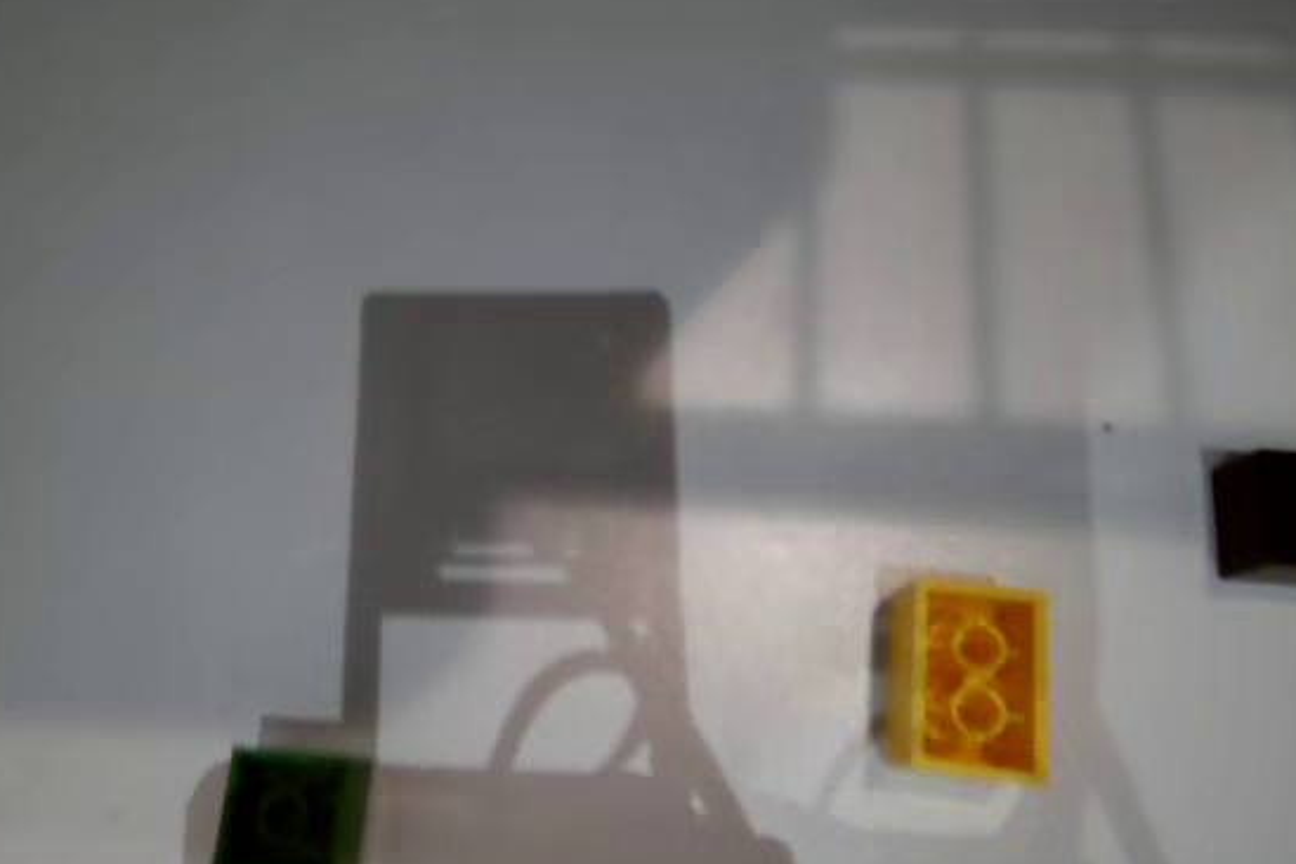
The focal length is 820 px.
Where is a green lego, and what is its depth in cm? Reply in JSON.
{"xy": [286, 815], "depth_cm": 11.5}
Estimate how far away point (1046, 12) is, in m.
0.139
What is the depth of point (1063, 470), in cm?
12.3
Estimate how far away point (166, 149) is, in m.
0.150
